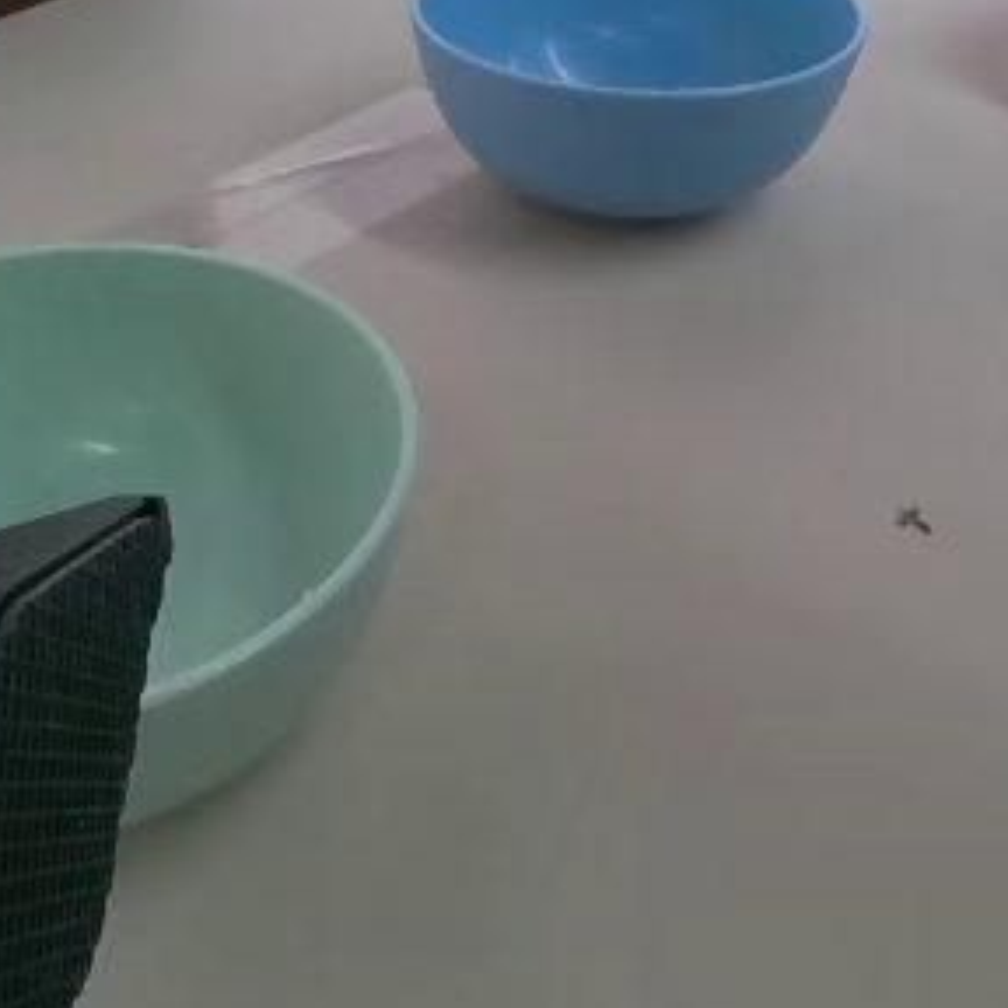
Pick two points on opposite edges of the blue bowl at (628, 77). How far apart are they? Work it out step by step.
Actual span ≈ 11.4 cm
Edge pixels: (428, 77), (848, 77)
Span in pixels = 848 − 428 = 420 px
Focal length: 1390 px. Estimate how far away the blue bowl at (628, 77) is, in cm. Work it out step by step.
Distance from the camera = focal length × actual span ÷ span in pixels = 1390 × 11.4 ÷ 420 = 37.7 cm
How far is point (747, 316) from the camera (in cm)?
35.9
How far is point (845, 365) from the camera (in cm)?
34.2
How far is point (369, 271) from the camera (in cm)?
38.1
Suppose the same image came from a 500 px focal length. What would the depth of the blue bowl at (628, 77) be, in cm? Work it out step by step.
Distance from the camera = focal length × actual span ÷ span in pixels = 500 × 11.4 ÷ 420 = 13.6 cm
